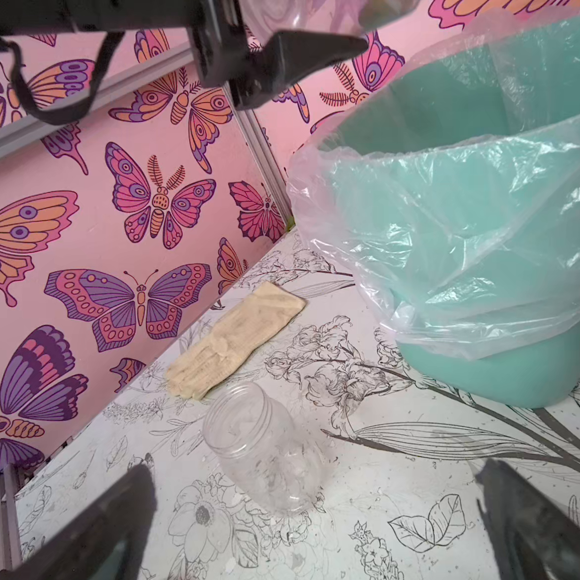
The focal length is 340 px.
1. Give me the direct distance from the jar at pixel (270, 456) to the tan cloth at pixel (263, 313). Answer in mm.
328
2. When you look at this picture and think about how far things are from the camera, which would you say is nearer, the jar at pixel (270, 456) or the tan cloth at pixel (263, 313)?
jar
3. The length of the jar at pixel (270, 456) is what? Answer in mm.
144
